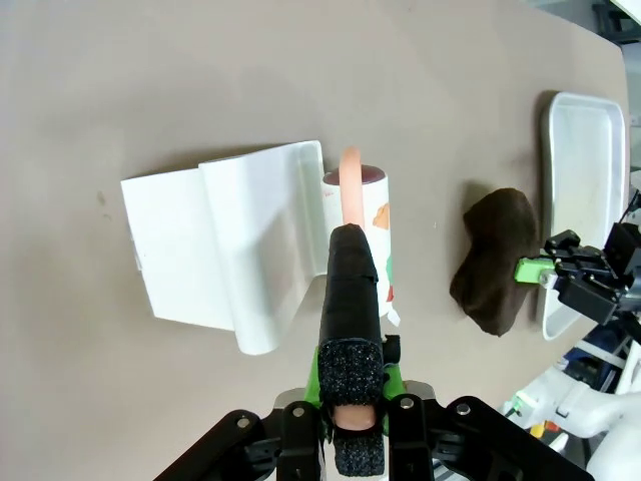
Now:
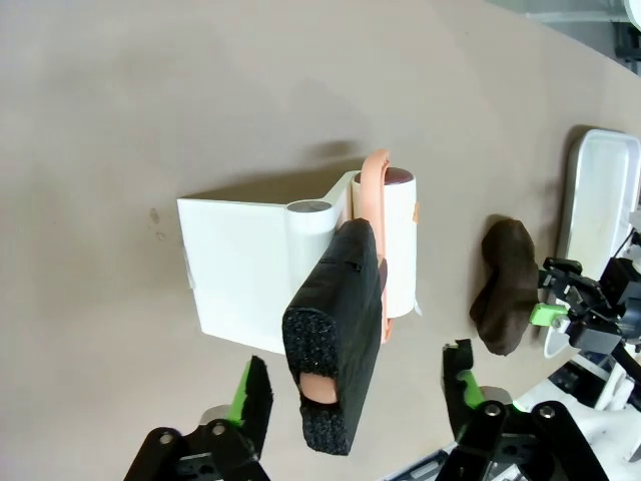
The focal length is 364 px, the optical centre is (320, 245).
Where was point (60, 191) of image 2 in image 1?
[17, 182]
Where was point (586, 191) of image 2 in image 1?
[567, 160]
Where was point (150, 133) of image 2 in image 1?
[93, 121]
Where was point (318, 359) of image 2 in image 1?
moved
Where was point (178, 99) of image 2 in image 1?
[117, 88]
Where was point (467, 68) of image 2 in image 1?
[409, 36]
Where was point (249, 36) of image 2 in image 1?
[180, 24]
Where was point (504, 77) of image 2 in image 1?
[453, 43]
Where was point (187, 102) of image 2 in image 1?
[125, 90]
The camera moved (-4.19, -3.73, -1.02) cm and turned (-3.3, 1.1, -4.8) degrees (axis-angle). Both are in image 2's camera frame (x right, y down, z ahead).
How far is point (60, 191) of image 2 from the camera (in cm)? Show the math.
In image 1: (17, 182)
Lens distortion: too large to triangulate
Depth by eye ~ 18.8 cm
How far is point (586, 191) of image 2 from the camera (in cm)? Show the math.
In image 1: (567, 160)
Lens distortion: too large to triangulate
Depth by eye ~ 44.2 cm
